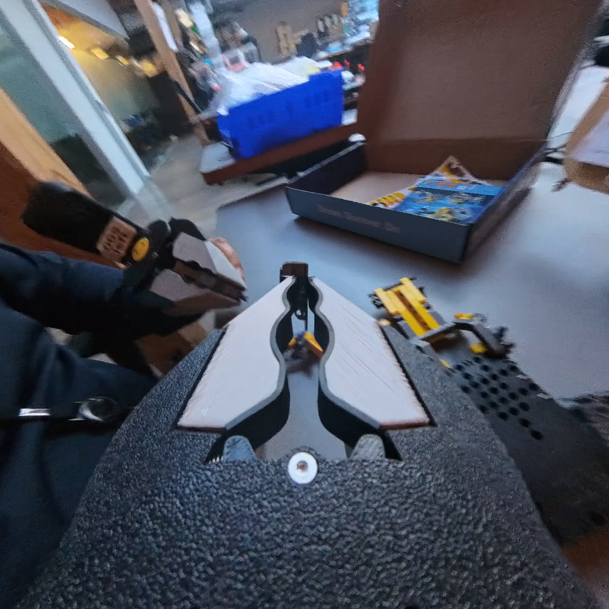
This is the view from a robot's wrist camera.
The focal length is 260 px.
1. The open box at (379, 224) and the point at (567, 542): which one is nearer to the camera?
point at (567, 542)
2. Give me the range from the camera to the booklet at (455, 197). Answer in centimeters. Digits only.
39
3. how far away is the point at (340, 18) from the camera in this shot
Answer in centimeters. Digits only.
453
4. Work out how far the point at (598, 337) is from the camera's viewpoint. Answer in centimeters. Digits only.
22
5. Please give distance of the open box at (379, 224) from the booklet at (455, 197). Answer in centimeters. Digits only.
14
